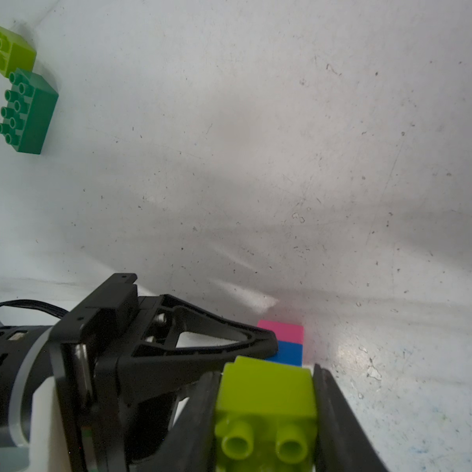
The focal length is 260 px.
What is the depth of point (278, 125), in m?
0.17
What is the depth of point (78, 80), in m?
0.23
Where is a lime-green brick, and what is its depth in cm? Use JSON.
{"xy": [8, 53], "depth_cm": 24.0}
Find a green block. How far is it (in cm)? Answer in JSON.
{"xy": [265, 412], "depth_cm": 7.2}
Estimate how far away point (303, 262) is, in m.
0.18
